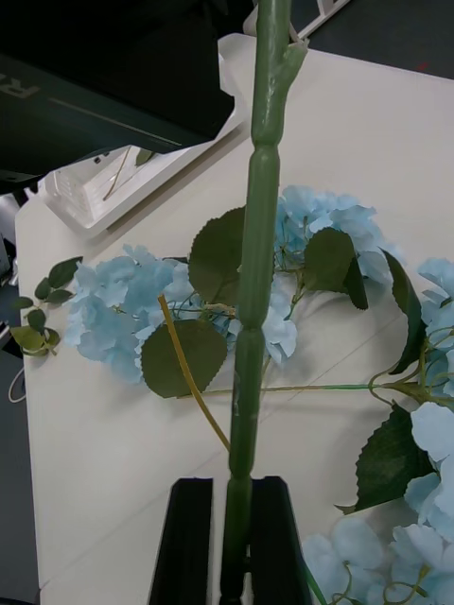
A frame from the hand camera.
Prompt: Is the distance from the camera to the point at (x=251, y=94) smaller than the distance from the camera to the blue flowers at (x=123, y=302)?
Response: No.

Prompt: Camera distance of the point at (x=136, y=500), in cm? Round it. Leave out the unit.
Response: 37

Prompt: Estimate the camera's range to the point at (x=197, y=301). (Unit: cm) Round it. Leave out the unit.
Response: 40

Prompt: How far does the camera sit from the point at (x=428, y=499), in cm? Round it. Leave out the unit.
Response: 22

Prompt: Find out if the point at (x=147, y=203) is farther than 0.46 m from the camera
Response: Yes.

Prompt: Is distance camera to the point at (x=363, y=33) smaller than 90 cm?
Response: No.

